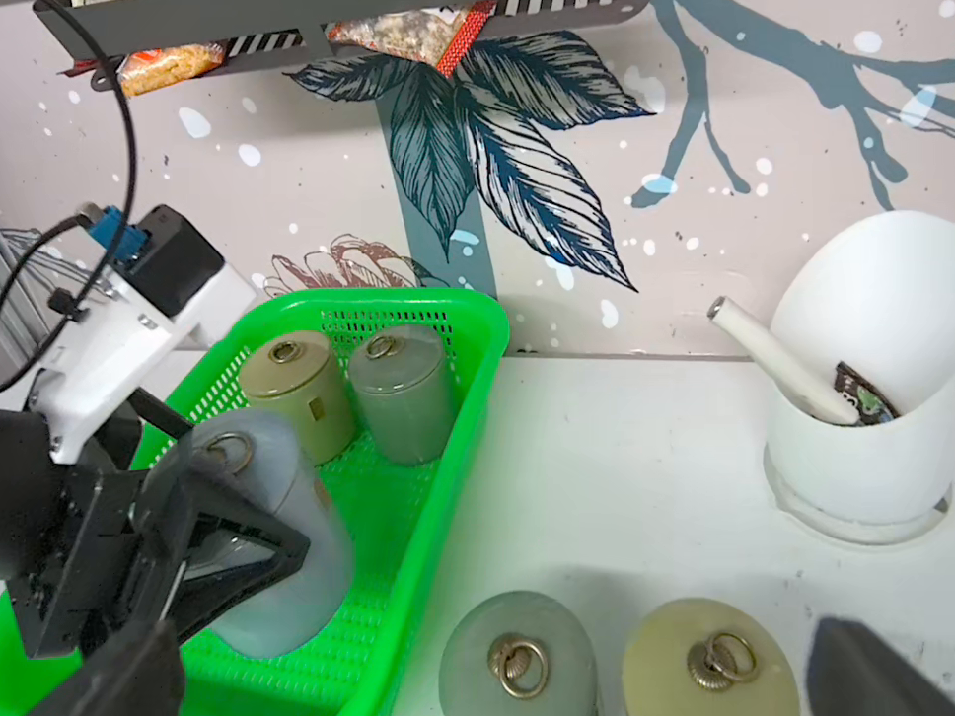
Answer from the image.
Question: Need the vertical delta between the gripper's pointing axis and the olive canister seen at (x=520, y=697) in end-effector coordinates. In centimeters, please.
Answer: 21.6 cm down.

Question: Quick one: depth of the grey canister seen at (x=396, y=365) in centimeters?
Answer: 52.8 cm.

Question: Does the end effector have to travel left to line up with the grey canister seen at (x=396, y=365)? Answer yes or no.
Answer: Yes.

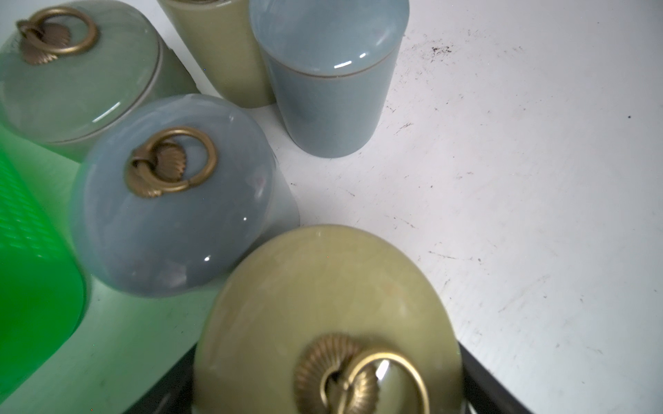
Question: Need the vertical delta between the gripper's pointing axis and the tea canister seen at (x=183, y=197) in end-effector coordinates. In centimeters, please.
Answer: 5.4 cm up.

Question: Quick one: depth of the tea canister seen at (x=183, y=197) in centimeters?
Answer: 7.8 cm.

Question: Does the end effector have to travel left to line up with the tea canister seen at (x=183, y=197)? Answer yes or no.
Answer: Yes.

